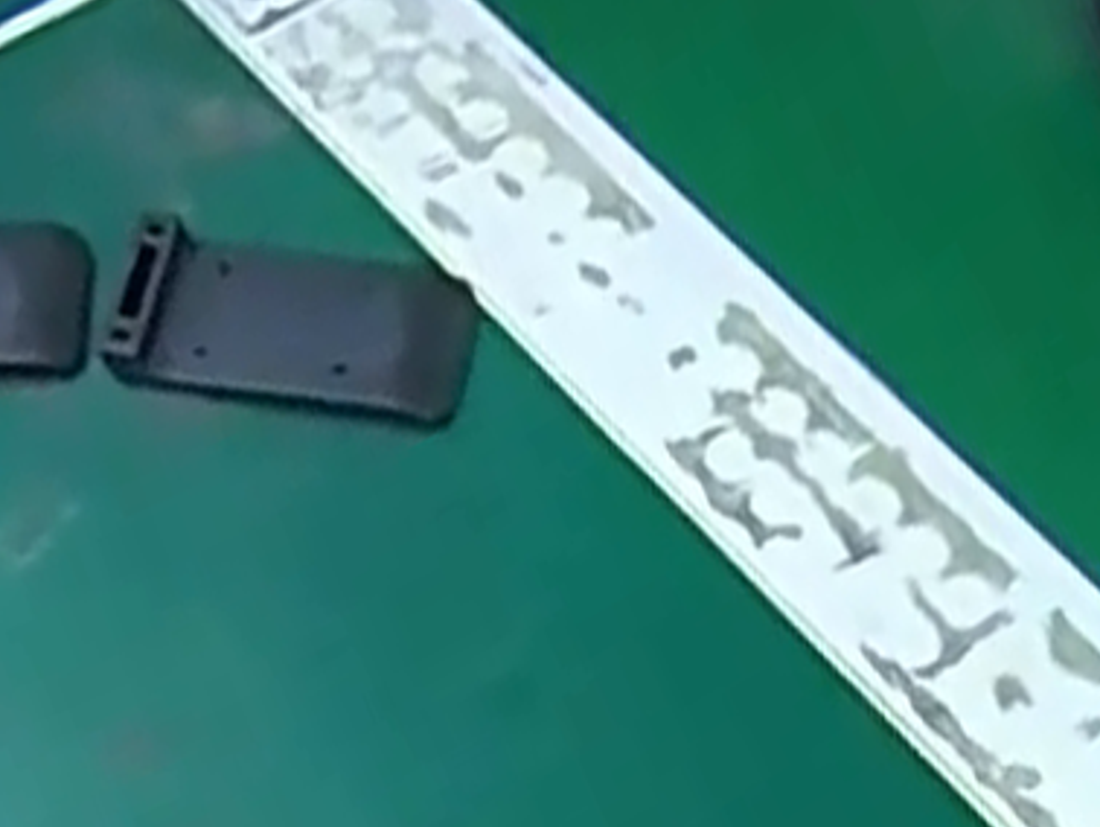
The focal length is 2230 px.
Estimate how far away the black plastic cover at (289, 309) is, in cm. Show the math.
Edges: (119, 294), (472, 357)
Real size ~ 5.7 cm
Apparent size = sqrt((472 - 119)**2 + (357 - 294)**2) = 359 px
Depth = focal length * real size / apparent size = 2230 * 5.7 / 359 = 35.4 cm
